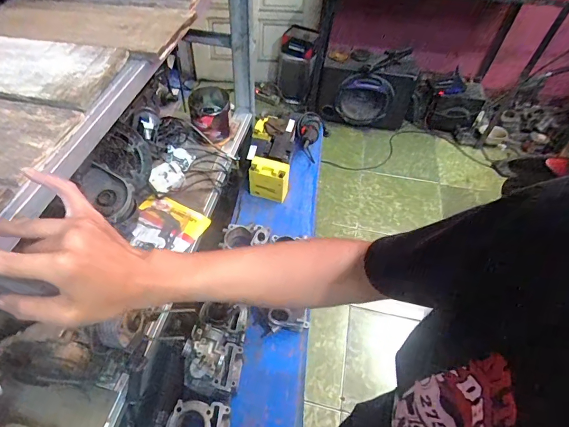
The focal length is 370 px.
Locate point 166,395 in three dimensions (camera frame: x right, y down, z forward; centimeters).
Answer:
(-37.8, 58.2, 116.1)

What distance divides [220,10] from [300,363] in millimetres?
1846

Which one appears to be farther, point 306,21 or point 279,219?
point 306,21

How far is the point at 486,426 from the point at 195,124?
1162 mm

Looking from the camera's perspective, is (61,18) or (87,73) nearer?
(87,73)

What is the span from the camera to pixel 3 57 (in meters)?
0.586

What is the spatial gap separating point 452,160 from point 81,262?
197.3cm

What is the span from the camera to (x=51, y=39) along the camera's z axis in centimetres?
62.7

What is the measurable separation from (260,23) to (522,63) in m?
1.346

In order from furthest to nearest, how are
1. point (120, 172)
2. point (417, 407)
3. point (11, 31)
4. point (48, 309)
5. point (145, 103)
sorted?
point (145, 103) → point (120, 172) → point (11, 31) → point (417, 407) → point (48, 309)

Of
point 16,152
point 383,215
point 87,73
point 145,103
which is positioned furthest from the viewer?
point 383,215

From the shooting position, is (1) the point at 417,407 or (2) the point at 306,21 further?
(2) the point at 306,21

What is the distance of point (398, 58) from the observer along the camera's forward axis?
184.8 centimetres

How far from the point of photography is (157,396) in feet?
3.771

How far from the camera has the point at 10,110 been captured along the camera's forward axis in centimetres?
50.6

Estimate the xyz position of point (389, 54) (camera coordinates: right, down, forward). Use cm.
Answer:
(49.4, -75.8, 183.3)

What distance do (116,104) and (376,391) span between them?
4.132ft

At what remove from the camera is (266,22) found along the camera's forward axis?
82.91 inches

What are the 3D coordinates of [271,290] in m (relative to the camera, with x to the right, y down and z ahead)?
(-0.015, 0.080, 0.388)

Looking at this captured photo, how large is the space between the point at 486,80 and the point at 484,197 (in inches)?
23.74

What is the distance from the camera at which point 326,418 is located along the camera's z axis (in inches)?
49.18

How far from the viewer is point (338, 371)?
135.7 centimetres

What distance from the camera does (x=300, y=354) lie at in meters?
0.952
